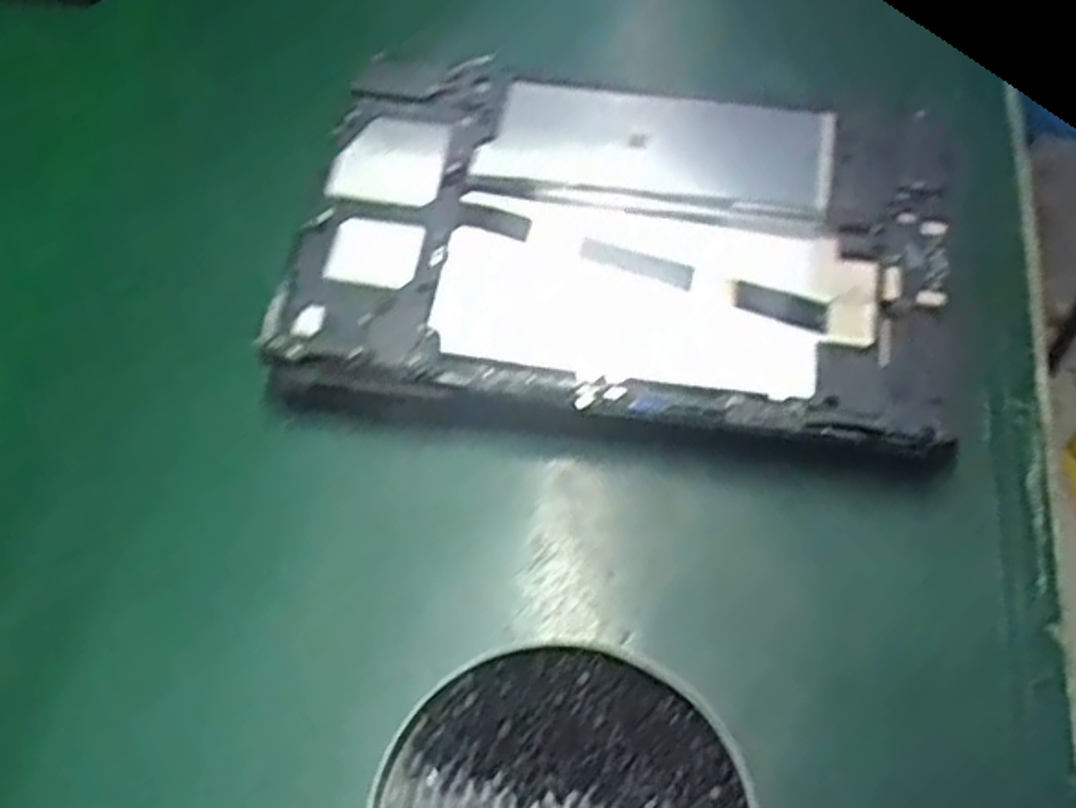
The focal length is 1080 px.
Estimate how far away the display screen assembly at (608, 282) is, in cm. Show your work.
Endpoints: (295, 238), (947, 304)
True size ≈ 25.3 cm
Size in the image = √((947 - 295)² + (304 - 238)²) = 655 px
Depth = focal length × true size / size in the image = 1080 × 25.3 / 655 = 41.7 cm
